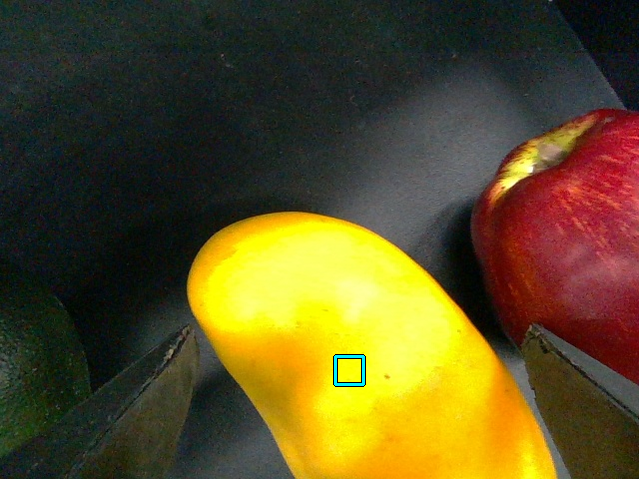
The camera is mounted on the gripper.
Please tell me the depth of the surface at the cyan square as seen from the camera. about 9.1 centimeters
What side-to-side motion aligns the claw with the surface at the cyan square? left 0.1 centimeters
